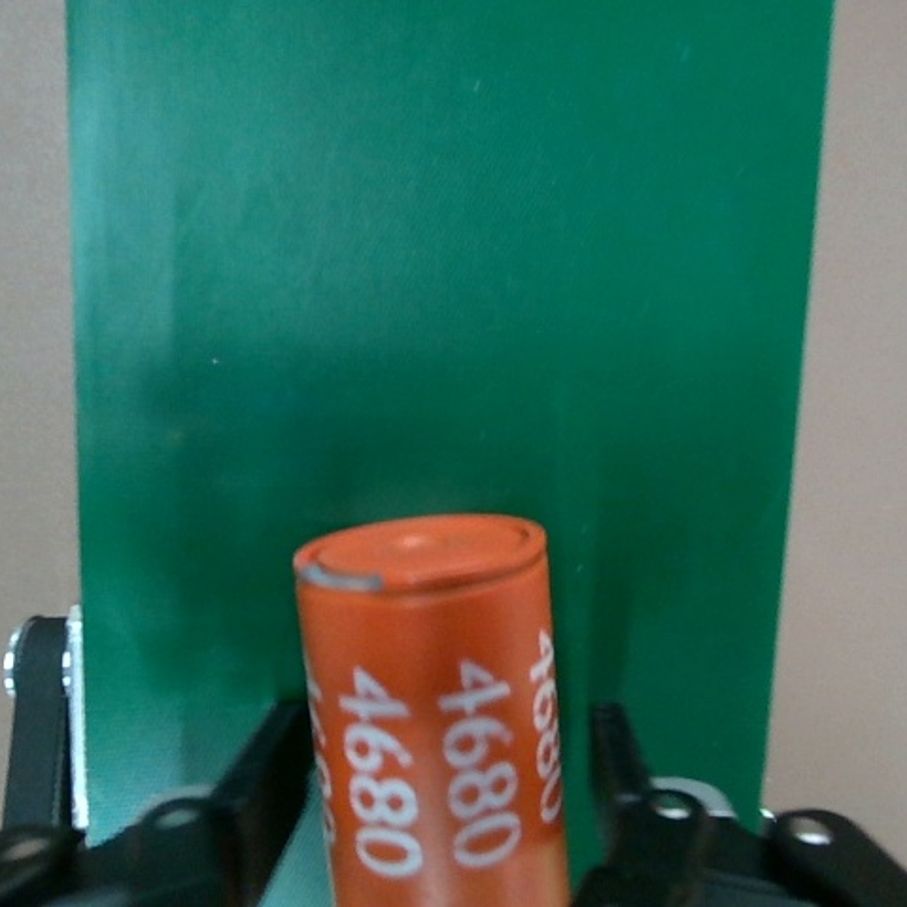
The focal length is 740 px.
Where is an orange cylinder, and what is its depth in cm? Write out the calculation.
Location: (437, 718)
Endpoints: (311, 723), (556, 707)
Span in the image = √((556 - 311)² + (723 - 707)²) = 246 px
Physical span ≈ 4.1 cm
Depth = focal length × physical span / span in the image = 740 × 4.1 / 246 = 12.3 cm
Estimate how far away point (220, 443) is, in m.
0.139
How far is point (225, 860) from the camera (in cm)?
10.6
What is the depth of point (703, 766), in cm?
16.3
